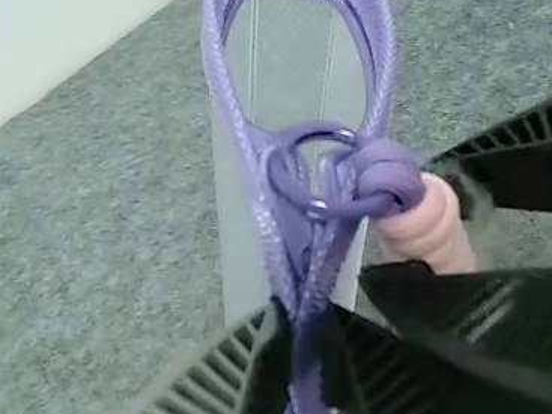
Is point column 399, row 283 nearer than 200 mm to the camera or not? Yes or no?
yes
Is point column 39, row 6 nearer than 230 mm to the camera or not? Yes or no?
no
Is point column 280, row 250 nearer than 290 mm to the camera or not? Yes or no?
yes
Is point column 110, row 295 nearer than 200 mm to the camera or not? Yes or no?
no
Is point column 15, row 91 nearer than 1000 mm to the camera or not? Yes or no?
yes
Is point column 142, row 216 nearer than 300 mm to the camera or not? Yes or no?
no
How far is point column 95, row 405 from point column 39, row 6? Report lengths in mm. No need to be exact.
312 mm
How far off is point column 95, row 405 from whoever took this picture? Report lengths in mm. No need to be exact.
342 mm
